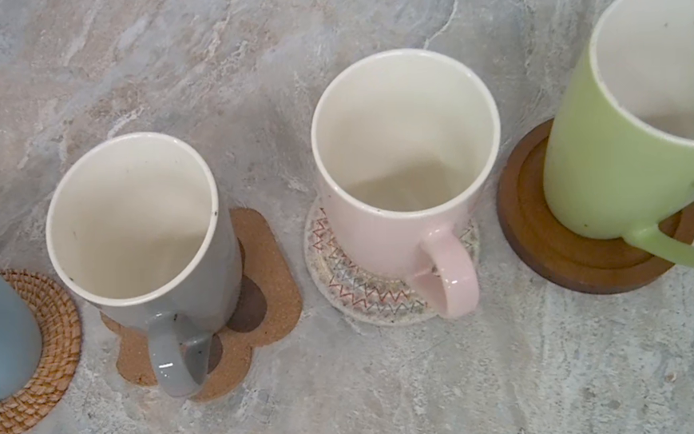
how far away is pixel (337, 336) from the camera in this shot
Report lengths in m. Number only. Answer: 0.321
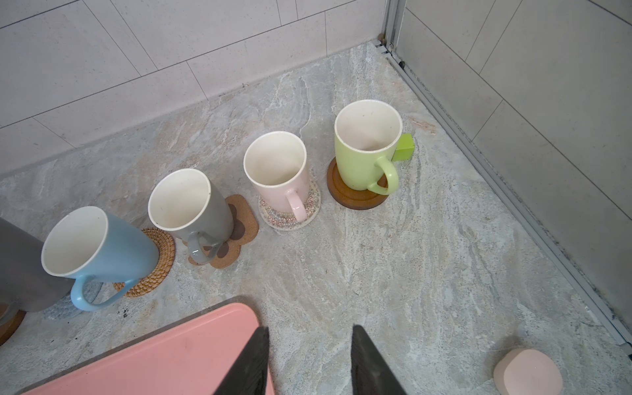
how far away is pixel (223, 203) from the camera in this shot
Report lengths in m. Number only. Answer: 0.311
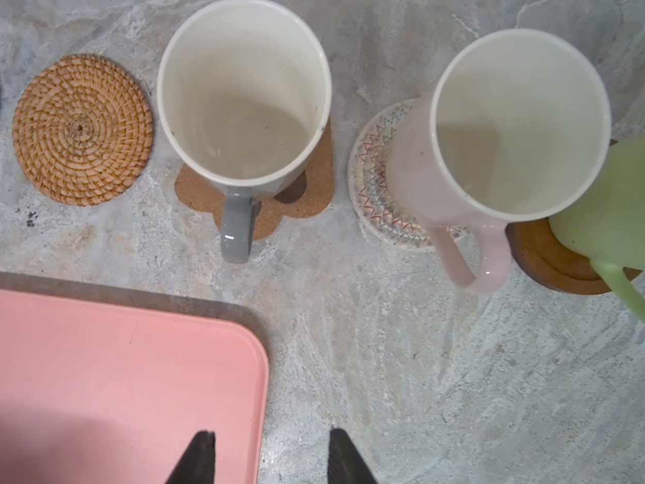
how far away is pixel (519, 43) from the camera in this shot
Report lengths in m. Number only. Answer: 0.181
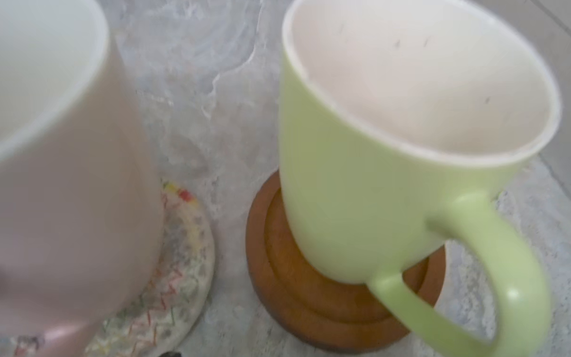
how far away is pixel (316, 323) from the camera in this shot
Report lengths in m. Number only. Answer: 0.144
